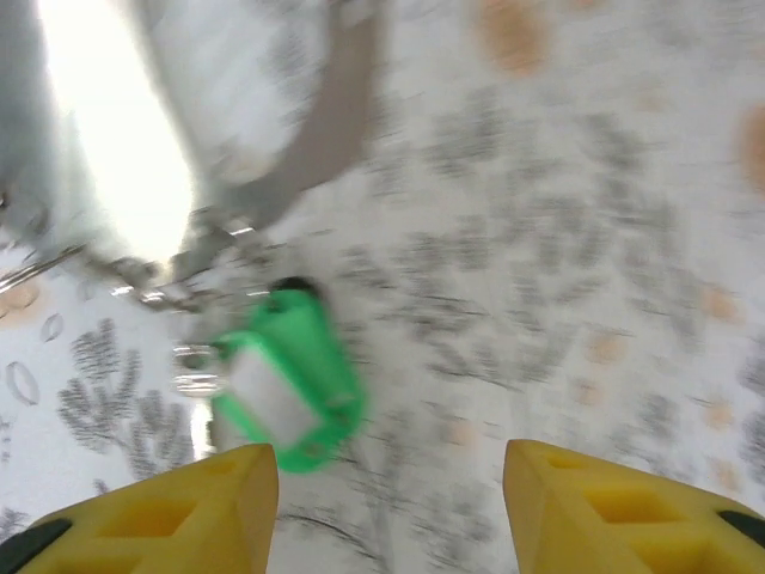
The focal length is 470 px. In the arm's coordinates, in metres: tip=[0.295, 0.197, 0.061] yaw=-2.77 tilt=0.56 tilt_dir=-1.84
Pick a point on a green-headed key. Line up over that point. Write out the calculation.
Green-headed key: pixel (287, 377)
Going straight down, the gripper lands at: (333, 410)
Error right in the picture ≈ -0.013 m
Error up in the picture ≈ 0.010 m
Picture right, in the arm's axes = (cos(yaw), sin(yaw)) = (cos(-2.77), sin(-2.77)) = (-0.932, -0.363)
Picture up, in the arm's axes = (-sin(yaw), cos(yaw)) = (0.363, -0.932)
Move = error right × picture right + error up × picture up = -0.013 × (-0.932, -0.363) + 0.010 × (0.363, -0.932) = (0.016, -0.005) m
Goal = tip + move = (0.295, 0.197) + (0.016, -0.005) = (0.311, 0.192) m
Length of the move = √(0.016² + (-0.005)²) = 0.017 m
Lined up already (within 0.02 m)? 0.017 < 0.02, so yes
